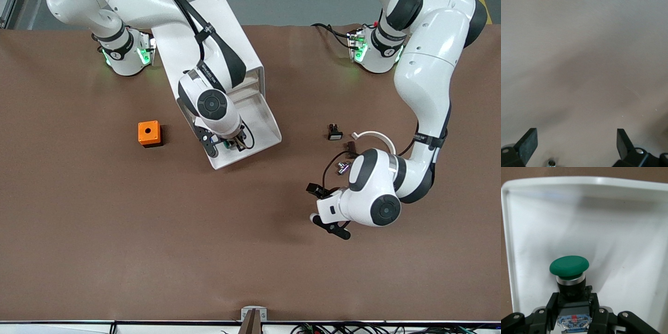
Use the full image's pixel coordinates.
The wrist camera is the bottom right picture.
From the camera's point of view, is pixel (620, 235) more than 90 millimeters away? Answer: yes
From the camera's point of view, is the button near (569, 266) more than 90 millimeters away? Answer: yes
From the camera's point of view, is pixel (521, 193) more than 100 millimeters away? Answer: yes
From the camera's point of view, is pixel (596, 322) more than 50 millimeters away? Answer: yes
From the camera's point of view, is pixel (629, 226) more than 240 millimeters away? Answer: no
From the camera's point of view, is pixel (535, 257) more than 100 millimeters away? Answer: yes
